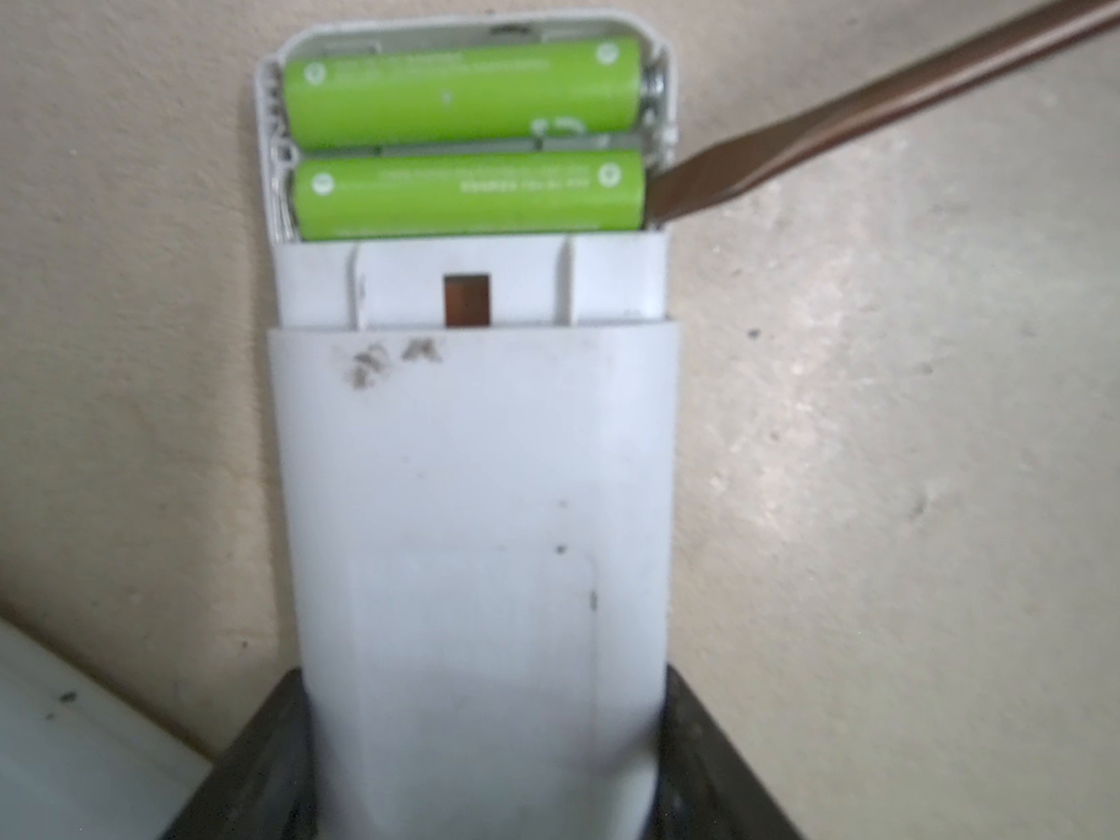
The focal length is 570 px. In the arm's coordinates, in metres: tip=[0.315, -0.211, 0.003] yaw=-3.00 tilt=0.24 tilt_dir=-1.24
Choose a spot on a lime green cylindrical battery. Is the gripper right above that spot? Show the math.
Lime green cylindrical battery: pixel (528, 90)
Spot straight below the gripper: (472, 703)
Gap right in the image ≈ 0.006 m
Gap up in the image ≈ 0.085 m
Image right, in the arm's axes = (cos(yaw), sin(yaw)) = (cos(-3.00), sin(-3.00)) = (-0.990, -0.141)
Image up, in the arm's axes = (-sin(yaw), cos(yaw)) = (0.141, -0.990)
Move = gap right × image right + gap up × image up = 0.006 × (-0.990, -0.141) + 0.085 × (0.141, -0.990) = (0.006, -0.085) m
Goal = tip + move = (0.315, -0.211) + (0.006, -0.085) = (0.321, -0.296) m
Length of the move = √(0.006² + (-0.085)²) = 0.085 m
Lined up (within 0.02 m)? 0.085 ≥ 0.02, so no
